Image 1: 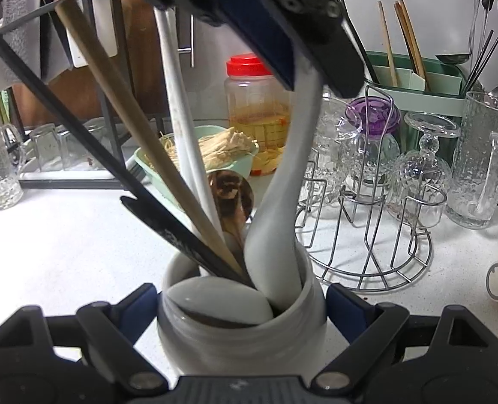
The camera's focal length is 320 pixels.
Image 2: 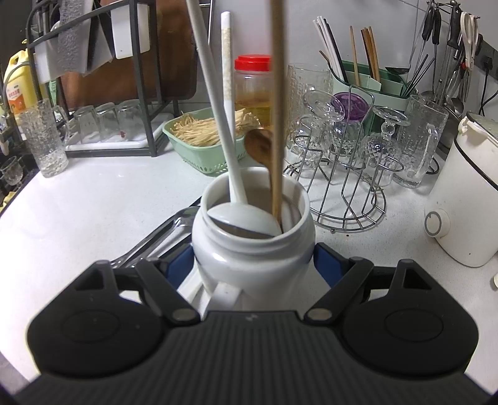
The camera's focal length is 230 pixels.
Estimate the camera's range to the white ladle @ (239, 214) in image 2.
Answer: 11.2 cm
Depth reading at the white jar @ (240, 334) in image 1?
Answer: 9.3 cm
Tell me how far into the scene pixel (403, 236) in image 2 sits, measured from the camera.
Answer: 27.2 cm
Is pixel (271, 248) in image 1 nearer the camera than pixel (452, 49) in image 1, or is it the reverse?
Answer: pixel (271, 248) in image 1
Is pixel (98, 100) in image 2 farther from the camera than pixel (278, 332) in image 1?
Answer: yes
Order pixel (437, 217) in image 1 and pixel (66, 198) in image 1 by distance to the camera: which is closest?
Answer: pixel (437, 217) in image 1
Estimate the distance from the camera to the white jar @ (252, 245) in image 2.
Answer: 10.1 cm
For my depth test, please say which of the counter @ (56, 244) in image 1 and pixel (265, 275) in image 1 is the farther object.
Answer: the counter @ (56, 244) in image 1
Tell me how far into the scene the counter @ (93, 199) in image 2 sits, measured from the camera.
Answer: 31.1 cm
